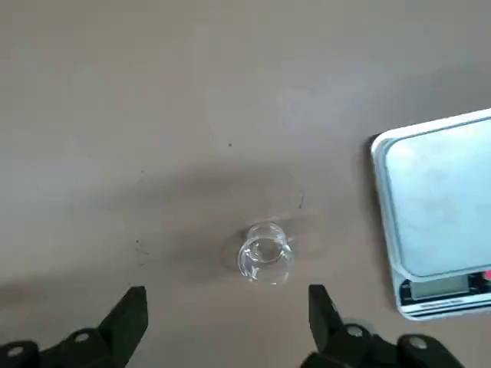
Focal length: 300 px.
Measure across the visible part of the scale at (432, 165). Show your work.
Actual span ≈ 20.4 cm
Opposite edges: (429, 122), (459, 314)
Span in the image = √((459 − 429)² + (314 − 122)²) = 194 px
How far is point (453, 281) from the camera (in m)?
0.303
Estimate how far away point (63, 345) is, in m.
0.095
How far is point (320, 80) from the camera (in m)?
0.305
